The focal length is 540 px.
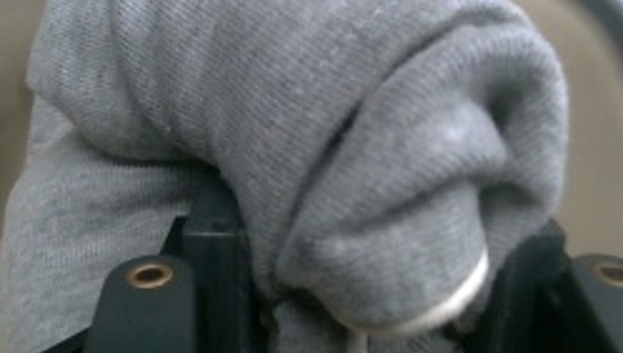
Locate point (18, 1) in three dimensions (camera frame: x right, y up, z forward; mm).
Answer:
(-83, 50, 147)

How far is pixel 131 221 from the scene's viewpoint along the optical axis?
8.9cm

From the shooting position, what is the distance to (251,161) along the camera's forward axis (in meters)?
0.071

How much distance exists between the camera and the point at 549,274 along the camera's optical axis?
7.9 cm

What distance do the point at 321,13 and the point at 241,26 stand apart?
0.039ft

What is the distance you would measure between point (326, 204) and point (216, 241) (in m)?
0.018

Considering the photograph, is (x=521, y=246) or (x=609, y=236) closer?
(x=521, y=246)

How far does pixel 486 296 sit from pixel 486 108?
0.027m

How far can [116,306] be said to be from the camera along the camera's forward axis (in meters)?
0.065

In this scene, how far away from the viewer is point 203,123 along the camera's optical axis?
78mm

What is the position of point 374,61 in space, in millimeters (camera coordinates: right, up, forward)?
(8, 14, 66)

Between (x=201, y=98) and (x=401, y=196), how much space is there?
0.106 feet

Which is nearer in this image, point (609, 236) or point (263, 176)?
point (263, 176)

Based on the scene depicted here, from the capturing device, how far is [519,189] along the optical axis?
0.076 metres

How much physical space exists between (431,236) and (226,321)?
31mm

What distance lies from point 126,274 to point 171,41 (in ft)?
0.112

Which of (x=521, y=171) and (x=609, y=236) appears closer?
(x=521, y=171)

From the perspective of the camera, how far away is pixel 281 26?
0.071 metres

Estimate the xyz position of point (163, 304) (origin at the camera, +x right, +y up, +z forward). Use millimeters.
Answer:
(-18, -16, 66)

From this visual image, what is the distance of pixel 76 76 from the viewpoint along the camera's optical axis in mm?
85

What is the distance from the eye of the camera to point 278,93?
2.71 inches
